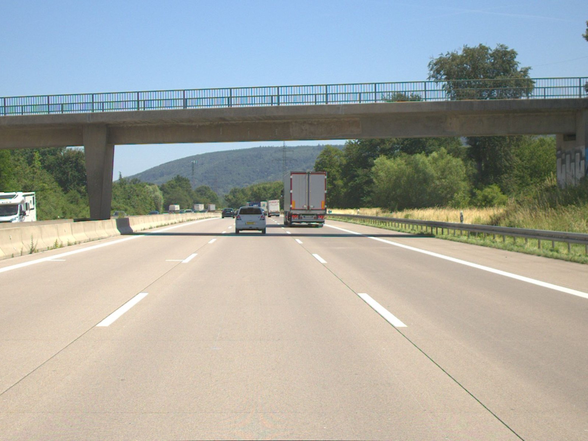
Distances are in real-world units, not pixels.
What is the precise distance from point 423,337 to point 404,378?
356 centimetres

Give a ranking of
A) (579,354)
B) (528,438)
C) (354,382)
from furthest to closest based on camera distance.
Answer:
(579,354) → (354,382) → (528,438)

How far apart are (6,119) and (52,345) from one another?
54.7 m

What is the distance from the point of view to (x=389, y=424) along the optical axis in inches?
349

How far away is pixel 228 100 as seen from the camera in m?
64.3

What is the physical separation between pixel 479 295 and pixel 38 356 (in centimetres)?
1045

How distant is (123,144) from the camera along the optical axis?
226 feet

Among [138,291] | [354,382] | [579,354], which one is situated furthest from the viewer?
[138,291]

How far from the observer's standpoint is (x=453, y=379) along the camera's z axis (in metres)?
11.1

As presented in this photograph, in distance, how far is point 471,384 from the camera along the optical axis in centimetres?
1087

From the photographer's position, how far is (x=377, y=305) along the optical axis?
63.4ft

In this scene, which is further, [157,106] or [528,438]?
[157,106]

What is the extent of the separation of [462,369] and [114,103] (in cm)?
5530

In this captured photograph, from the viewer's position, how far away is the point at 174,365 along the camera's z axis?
12006 millimetres

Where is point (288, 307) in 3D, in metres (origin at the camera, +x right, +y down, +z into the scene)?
(-0.08, 1.29, 18.81)

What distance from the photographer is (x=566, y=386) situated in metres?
10.7

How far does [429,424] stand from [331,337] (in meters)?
5.66

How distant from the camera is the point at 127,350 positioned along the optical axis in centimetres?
1321

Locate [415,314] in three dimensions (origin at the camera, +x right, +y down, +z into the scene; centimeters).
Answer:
(170, 131, 1778)

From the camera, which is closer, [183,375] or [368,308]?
[183,375]

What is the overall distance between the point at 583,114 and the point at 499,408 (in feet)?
179

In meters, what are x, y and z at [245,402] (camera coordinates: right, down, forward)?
(-0.38, 1.40, 9.75)

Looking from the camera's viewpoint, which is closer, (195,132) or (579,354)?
(579,354)
